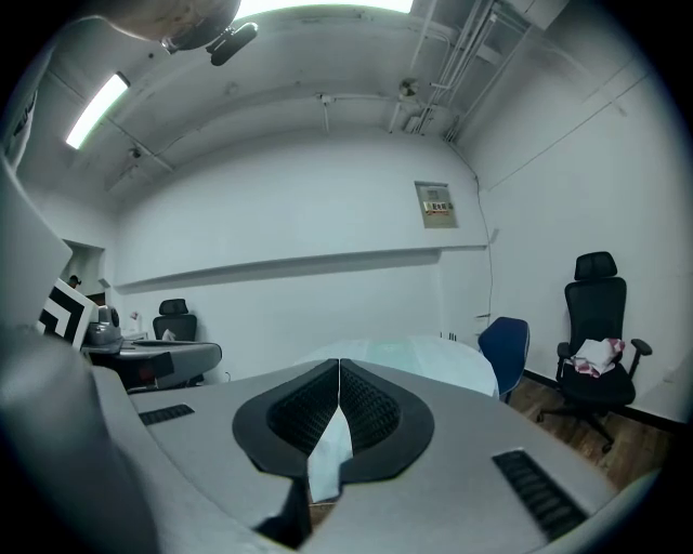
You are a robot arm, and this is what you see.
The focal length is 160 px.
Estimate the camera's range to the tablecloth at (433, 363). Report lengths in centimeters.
66.9 centimeters

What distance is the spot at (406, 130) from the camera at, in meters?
1.541 meters

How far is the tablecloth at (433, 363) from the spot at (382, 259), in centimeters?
107.5 centimeters

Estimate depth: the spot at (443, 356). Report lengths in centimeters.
70.4 centimeters

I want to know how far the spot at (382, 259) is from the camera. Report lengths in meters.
1.572 meters

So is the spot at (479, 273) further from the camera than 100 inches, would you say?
no

